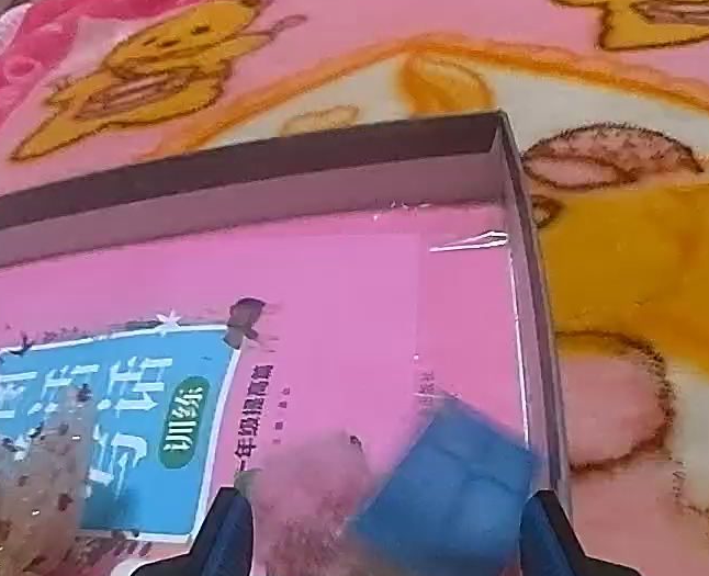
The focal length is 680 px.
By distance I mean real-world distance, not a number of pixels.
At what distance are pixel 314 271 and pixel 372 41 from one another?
21.6 centimetres

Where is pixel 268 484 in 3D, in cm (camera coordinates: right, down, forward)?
(-2.0, 4.5, 15.1)

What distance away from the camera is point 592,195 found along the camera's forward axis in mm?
259

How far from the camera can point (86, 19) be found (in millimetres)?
559

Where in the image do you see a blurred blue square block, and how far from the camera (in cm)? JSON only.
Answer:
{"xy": [448, 509], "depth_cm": 12.0}

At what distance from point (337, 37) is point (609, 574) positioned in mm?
397

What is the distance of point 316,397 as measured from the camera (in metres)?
0.208

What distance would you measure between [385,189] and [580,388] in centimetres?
11.5

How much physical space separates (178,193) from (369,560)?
0.643 ft

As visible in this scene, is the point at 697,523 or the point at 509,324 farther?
the point at 509,324

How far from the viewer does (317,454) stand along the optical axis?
0.153 m

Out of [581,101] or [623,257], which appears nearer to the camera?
[623,257]

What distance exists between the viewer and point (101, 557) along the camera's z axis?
0.590 ft

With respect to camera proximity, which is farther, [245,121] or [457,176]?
[245,121]

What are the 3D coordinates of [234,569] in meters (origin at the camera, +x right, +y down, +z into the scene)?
(-0.020, 0.046, 0.103)

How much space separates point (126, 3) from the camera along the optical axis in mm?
565

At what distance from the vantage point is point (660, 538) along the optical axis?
0.505 ft

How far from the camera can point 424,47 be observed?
0.385 meters
